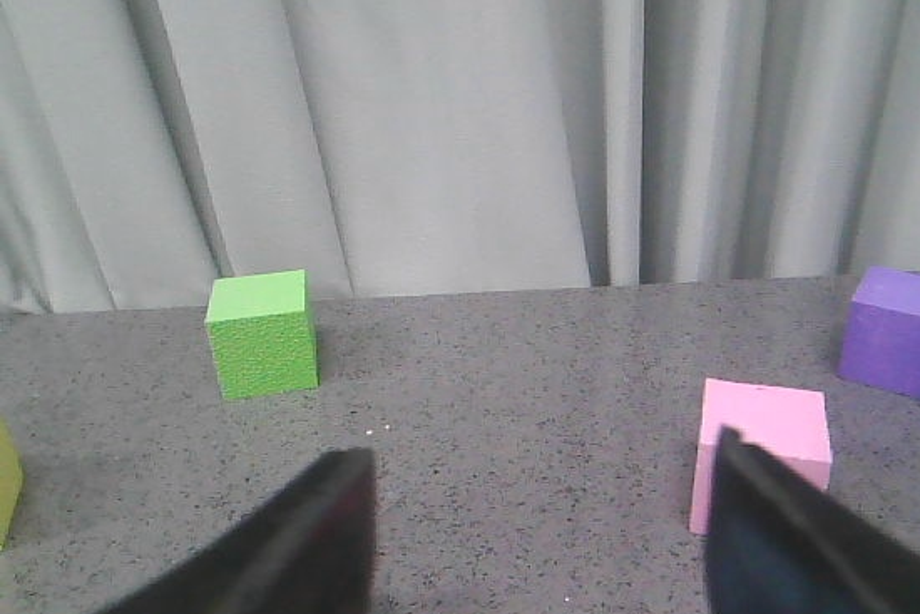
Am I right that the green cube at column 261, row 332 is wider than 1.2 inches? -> Yes
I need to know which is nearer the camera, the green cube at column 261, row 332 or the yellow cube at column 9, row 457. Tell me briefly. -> The yellow cube is closer to the camera.
